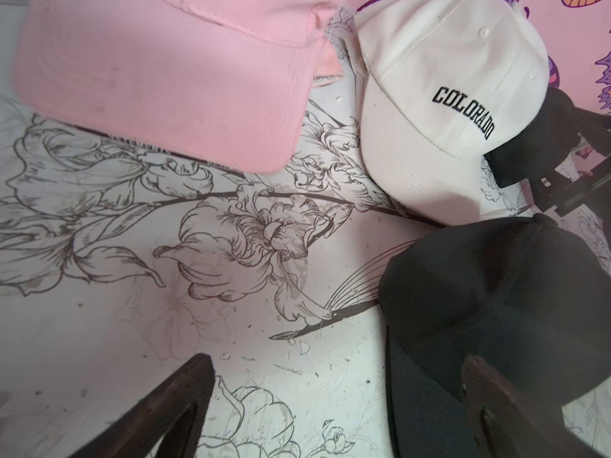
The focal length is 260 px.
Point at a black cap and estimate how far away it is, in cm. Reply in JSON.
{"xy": [502, 290], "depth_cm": 14.5}
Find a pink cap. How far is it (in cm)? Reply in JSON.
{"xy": [189, 77], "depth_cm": 13.6}
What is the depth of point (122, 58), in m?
0.126
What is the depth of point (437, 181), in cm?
25.8
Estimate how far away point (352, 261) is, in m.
0.210
